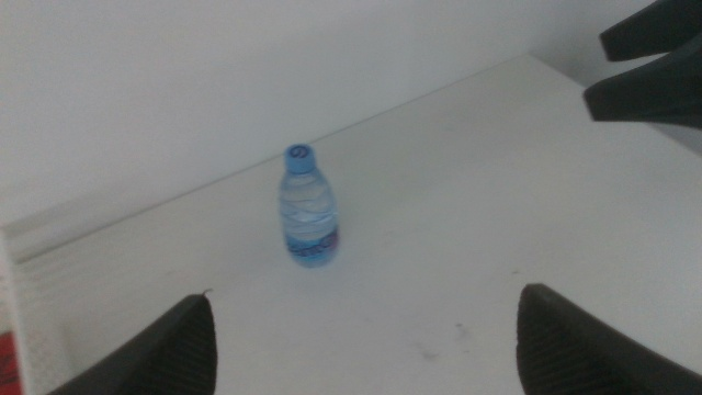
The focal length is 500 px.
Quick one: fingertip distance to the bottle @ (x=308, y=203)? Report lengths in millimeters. 394
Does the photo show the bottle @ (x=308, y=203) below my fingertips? no
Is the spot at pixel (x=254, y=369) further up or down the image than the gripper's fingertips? down
